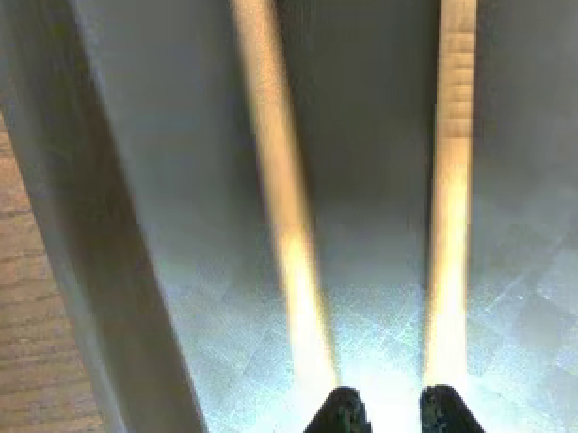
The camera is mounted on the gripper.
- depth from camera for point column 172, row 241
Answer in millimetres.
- Looks like 143 millimetres.
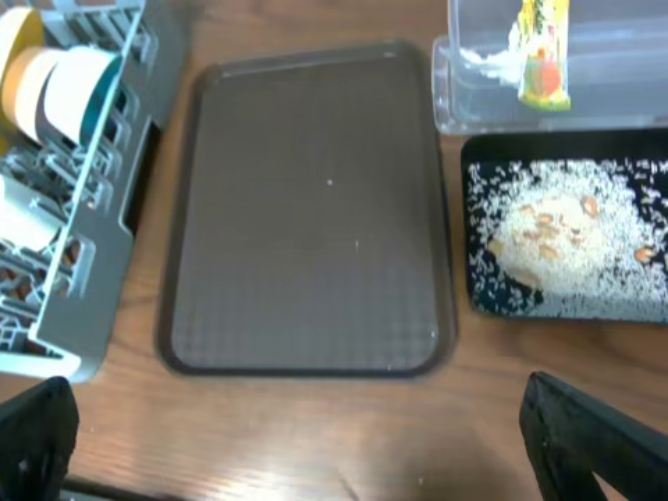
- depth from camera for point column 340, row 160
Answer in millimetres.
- Looks like 521 millimetres.
